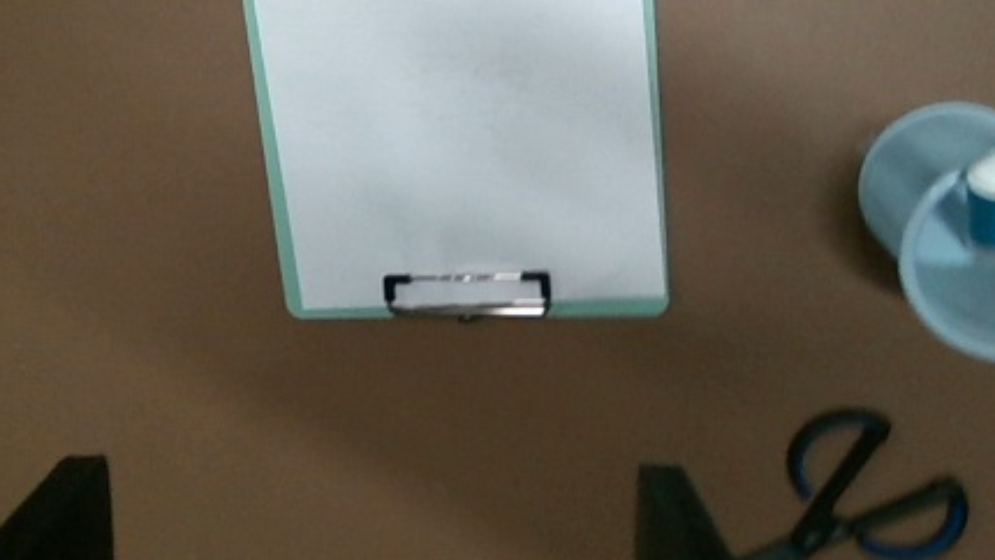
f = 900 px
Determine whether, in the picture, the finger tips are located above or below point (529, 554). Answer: In the picture, the finger tips are above point (529, 554).
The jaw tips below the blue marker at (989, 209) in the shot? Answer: Yes.
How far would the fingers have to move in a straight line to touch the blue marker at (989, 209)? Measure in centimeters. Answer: About 30.1 cm from the blue marker at (989, 209).
